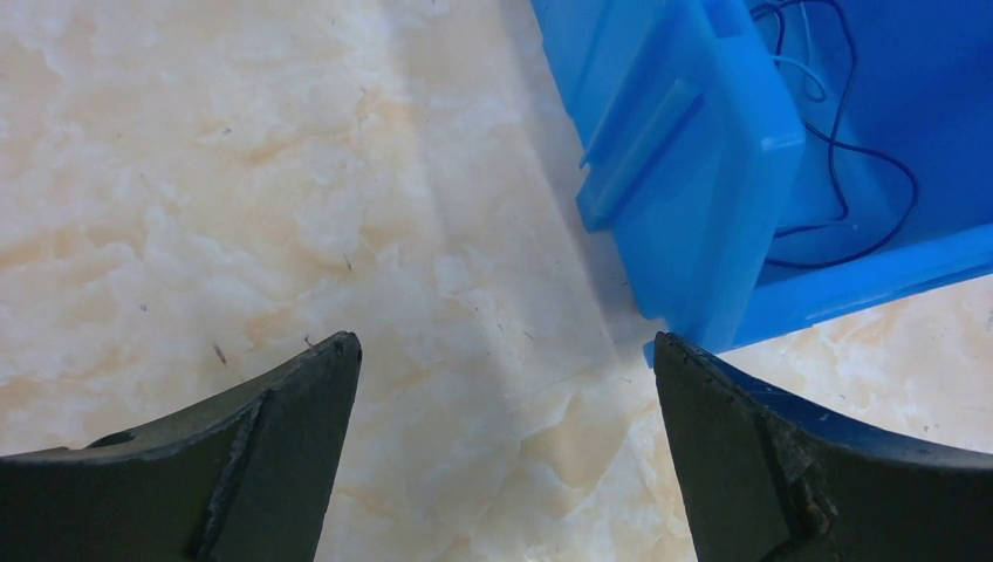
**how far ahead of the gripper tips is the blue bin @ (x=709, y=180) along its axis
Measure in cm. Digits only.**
1.3

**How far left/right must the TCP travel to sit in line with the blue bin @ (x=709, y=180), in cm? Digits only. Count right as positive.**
4.8

